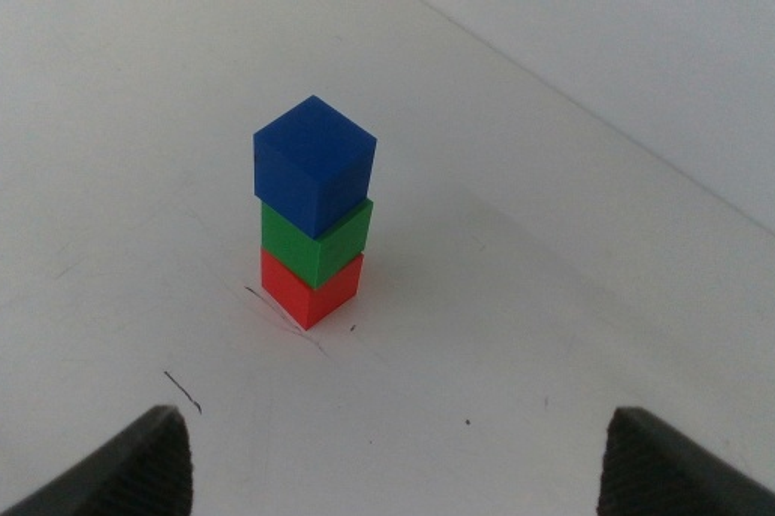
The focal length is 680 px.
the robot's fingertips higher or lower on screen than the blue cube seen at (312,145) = Lower.
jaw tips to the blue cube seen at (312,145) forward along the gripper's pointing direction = 27 centimeters.
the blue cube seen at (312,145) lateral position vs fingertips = Left by 4 centimeters.
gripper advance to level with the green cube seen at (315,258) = 29 centimeters.
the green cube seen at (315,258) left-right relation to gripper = Left.
